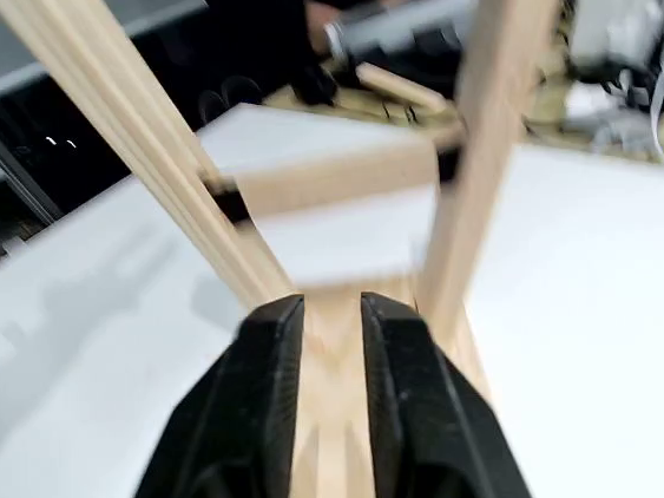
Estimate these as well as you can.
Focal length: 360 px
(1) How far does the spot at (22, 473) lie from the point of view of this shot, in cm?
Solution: Depth: 22.9 centimetres.
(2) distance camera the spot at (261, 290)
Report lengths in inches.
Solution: Close to 8.1 inches.
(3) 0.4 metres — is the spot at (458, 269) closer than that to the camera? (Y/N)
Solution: Y
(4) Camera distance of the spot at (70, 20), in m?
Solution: Estimated at 0.123 metres.
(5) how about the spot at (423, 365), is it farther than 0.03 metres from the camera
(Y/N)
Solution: Y
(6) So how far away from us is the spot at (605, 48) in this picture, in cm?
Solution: I'd say 42.2 centimetres.
